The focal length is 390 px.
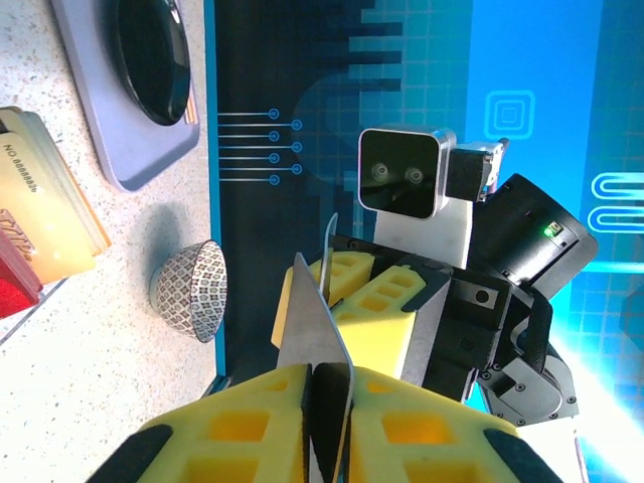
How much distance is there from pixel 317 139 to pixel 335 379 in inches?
24.22

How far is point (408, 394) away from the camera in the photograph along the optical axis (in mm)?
72

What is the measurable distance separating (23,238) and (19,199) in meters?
0.021

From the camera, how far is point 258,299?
2.340ft

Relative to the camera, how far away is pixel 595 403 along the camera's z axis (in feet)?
2.213

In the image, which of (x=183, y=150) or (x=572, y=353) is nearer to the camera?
(x=183, y=150)

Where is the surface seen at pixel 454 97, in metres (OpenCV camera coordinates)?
(0.214, -0.233, 0.631)

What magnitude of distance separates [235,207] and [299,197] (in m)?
0.114

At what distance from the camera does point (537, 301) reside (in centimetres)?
25.4

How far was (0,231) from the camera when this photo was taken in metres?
0.183

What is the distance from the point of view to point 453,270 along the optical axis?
0.191 metres

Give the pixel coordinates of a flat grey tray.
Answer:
[132, 151]

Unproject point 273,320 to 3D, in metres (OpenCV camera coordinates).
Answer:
(-0.089, 0.145, 0.716)

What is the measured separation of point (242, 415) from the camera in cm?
6.8

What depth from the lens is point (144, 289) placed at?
427mm

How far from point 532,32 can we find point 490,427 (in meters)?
0.712

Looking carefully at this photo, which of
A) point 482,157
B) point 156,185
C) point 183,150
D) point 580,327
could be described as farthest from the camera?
point 580,327

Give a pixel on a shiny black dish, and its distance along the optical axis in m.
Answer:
[152,55], 0.403 m

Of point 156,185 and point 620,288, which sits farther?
point 620,288
